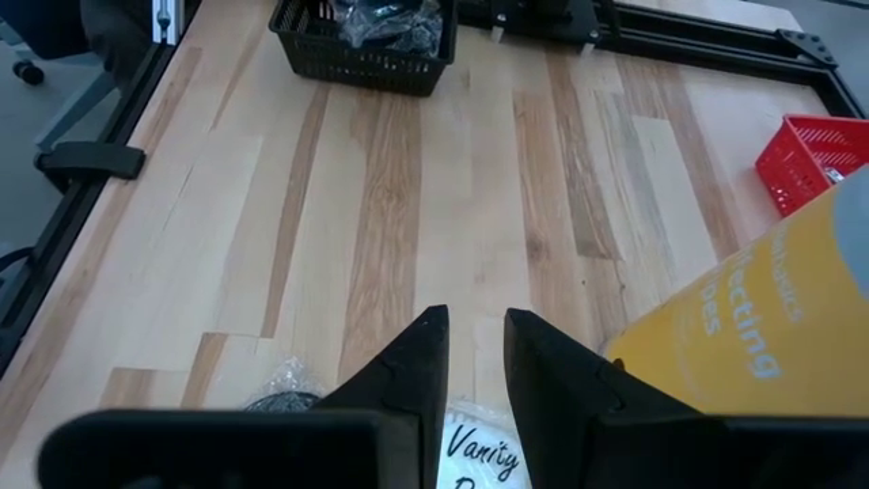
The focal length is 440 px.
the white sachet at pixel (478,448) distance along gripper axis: 9.6 cm
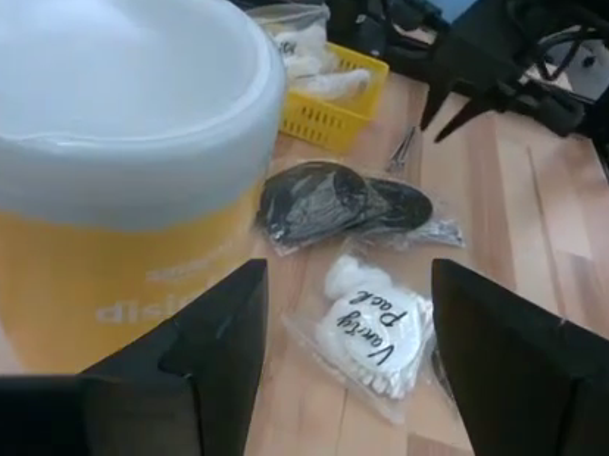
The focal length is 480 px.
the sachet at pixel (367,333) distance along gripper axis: 16.5 cm
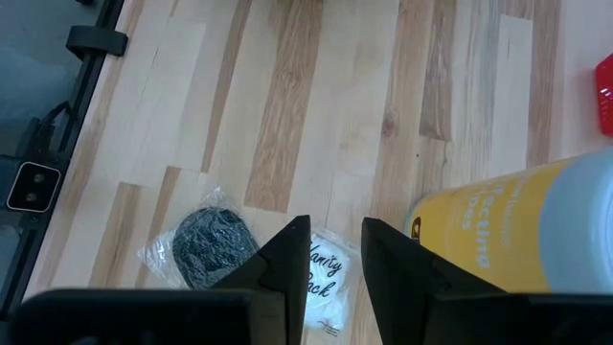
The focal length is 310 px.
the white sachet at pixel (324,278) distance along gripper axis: 14.5 cm
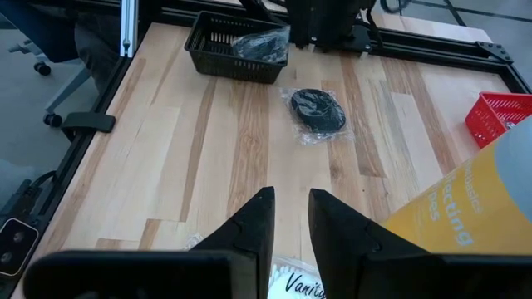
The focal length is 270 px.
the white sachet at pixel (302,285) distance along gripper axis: 10.5 cm
